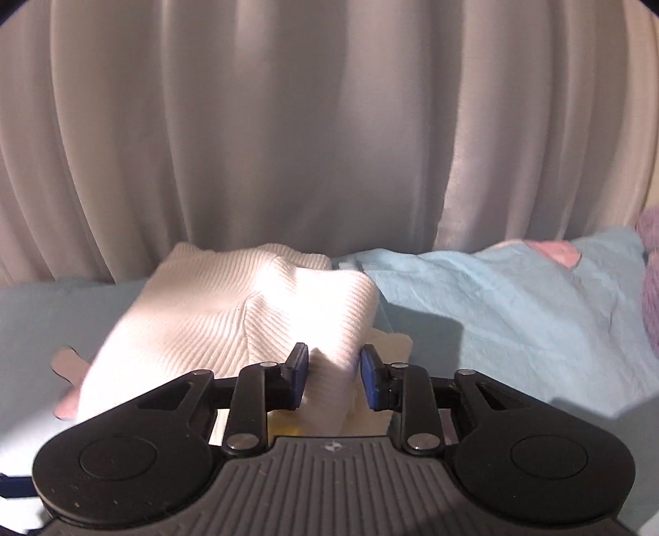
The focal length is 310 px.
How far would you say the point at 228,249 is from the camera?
40.9 centimetres

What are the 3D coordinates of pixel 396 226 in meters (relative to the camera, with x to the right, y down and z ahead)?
(0.083, -0.073, 0.401)

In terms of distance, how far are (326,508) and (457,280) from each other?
0.895ft

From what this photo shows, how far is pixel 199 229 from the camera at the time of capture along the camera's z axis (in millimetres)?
383

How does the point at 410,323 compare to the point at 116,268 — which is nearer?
the point at 410,323

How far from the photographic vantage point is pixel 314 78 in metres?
0.278

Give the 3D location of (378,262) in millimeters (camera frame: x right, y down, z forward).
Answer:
(49, -21, 339)

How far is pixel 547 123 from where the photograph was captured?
28.2 centimetres

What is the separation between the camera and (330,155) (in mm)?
337

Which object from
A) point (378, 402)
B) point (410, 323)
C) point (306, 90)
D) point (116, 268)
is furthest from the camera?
point (116, 268)

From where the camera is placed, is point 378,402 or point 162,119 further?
point 162,119

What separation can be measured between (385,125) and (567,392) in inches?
12.54

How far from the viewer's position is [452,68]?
0.267m

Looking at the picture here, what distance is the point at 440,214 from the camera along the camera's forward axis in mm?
393

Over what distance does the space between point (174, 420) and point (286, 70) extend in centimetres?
33.1

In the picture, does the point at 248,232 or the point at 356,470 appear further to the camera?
the point at 248,232

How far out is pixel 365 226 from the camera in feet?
1.316

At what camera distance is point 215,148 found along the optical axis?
31.6 centimetres

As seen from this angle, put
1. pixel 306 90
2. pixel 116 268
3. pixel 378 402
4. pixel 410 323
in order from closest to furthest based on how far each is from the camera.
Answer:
pixel 378 402
pixel 410 323
pixel 306 90
pixel 116 268

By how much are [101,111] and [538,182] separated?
0.575m

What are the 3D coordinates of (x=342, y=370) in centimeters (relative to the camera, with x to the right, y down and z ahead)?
(0.3, 3.8, 12.6)

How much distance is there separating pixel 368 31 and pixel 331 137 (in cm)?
13.4
